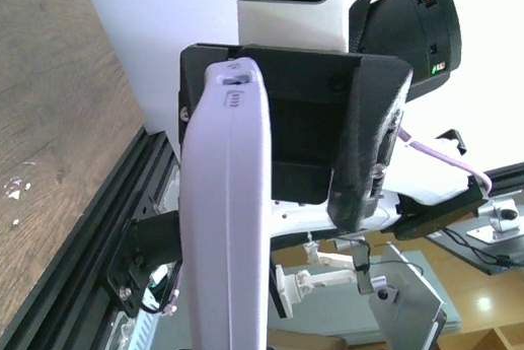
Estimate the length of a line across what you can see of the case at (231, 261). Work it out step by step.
Actual span ≈ 1.3 cm
Opposite edges: (182, 261), (269, 261)
Span in the image = 269 - 182 = 87 px
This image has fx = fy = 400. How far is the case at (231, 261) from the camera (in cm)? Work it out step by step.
Distance from the camera = focal length * actual span / span in the image = 400 * 1.3 / 87 = 6.0 cm
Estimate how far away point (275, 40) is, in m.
0.172
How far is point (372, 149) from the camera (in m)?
0.125
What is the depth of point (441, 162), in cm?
39.5
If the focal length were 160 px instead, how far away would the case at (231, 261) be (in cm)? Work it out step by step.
Distance from the camera = focal length * actual span / span in the image = 160 * 1.3 / 87 = 2.4 cm
